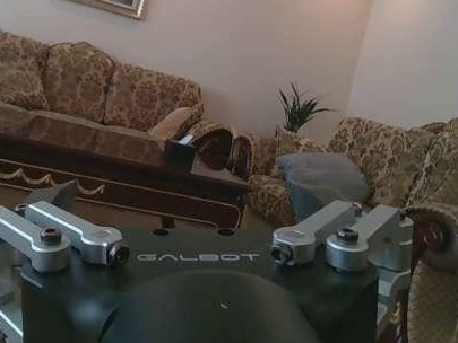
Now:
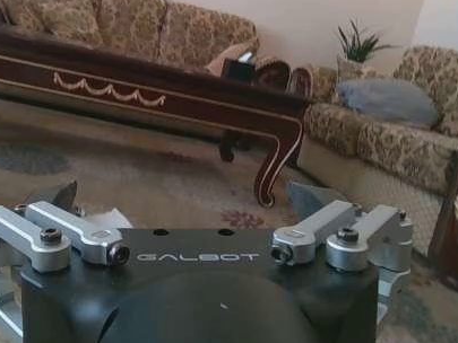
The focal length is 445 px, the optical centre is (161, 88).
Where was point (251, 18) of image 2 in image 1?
[196, 81]
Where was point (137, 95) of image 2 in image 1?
[76, 184]
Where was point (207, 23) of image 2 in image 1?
[153, 85]
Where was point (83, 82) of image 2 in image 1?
[20, 172]
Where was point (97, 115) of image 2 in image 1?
hidden
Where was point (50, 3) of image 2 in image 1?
out of view
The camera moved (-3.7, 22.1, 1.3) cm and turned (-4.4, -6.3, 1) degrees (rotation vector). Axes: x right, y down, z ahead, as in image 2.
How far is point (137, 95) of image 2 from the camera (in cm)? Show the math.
In image 1: (76, 184)
Lens distortion: small
Without the rotation = (76, 184) rotated by (4.4, 6.3, -1) degrees = (128, 149)
Shift in y = 149 − 95 = 54 px
Pixels from centre = 149 − 88 = 61 px
Depth = (focal length × move down − pixels from centre × move ahead) ÷ shift = (445 × 22.1 − 61 × 1.3) ÷ 54 = (9834.5 − 79.3) ÷ 54 = 9755.2 ÷ 54 = 180.7 cm
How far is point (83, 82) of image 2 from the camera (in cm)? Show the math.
In image 1: (20, 172)
Lens distortion: small
Without the rotation = (20, 172) rotated by (4.4, 6.3, -1) degrees = (75, 137)
Shift in y = 137 − 82 = 55 px
Pixels from centre = 137 − 88 = 49 px
Depth = (focal length × move down − pixels from centre × move ahead) ÷ shift = (445 × 22.1 − 49 × 1.3) ÷ 55 = (9834.5 − 63.7) ÷ 55 = 9770.8 ÷ 55 = 177.7 cm
